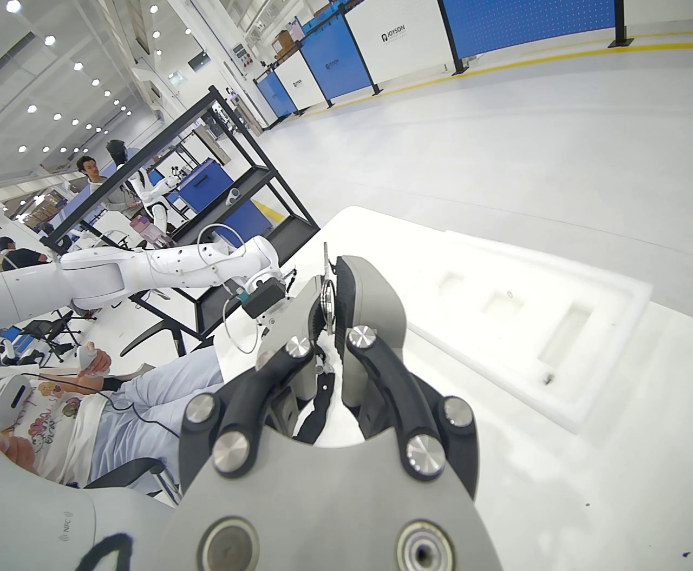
Which one is closer to the lens, the spot at pixel (236,359) or the spot at pixel (72,94), in this image? Return JSON.
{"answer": "spot at pixel (236,359)"}
Looking at this photo, would you say the spot at pixel (604,164) is nearer to the camera than the spot at pixel (293,149)? Return JSON.
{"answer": true}
The spot at pixel (72,94) from the spot at pixel (266,208), distance (feet)? A rough figure will do. Return JSON.
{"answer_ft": 17}
Find the distance between the spot at pixel (266,208) and the camera. I need it in feet. A rough figure will do. Return JSON.
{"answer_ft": 9}
How far away does the spot at pixel (357,64) sit from the point where this was shot (feet)? A rough figure will do. Return JSON.
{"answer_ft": 11}
